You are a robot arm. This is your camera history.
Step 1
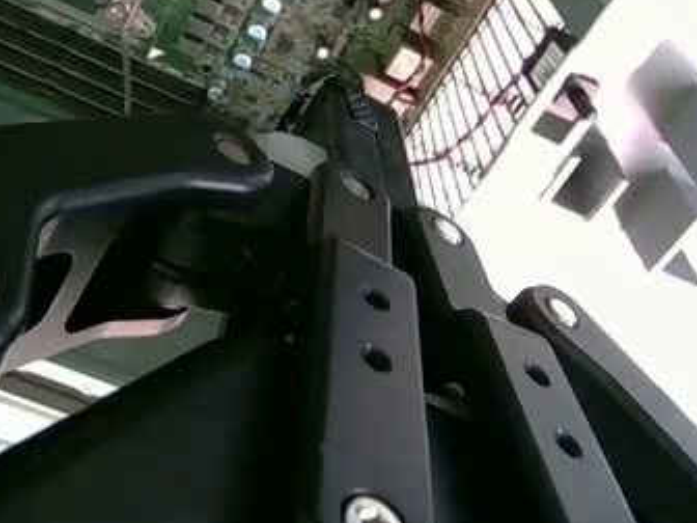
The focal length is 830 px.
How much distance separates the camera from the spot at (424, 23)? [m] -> 0.334
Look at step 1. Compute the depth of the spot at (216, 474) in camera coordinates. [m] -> 0.074
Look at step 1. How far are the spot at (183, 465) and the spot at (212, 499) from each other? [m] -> 0.004
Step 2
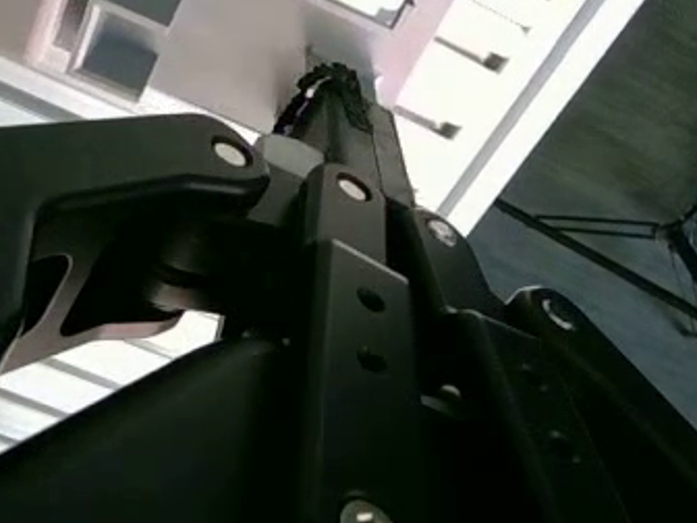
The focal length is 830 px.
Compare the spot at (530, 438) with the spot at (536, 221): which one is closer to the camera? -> spot at (530, 438)
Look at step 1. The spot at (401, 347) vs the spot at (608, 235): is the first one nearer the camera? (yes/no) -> Yes
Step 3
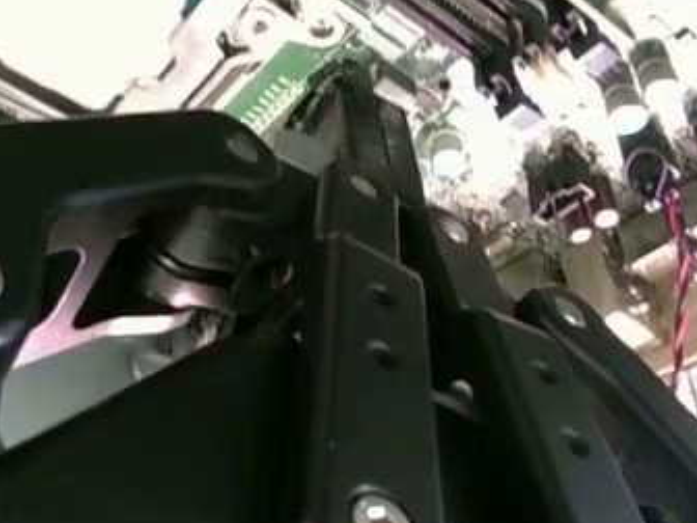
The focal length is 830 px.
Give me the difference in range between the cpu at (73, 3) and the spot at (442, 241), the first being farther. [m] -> 0.040
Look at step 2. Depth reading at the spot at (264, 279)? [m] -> 0.113
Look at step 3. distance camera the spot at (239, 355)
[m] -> 0.087
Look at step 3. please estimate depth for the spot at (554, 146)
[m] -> 0.205
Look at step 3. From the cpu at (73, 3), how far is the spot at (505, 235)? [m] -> 0.128
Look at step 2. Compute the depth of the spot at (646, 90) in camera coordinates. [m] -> 1.306
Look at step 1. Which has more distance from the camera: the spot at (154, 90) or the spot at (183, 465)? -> spot at (154, 90)
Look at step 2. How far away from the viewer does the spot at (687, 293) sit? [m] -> 1.392
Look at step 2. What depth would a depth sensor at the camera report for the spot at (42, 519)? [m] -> 0.062
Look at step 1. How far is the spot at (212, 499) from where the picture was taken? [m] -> 0.072
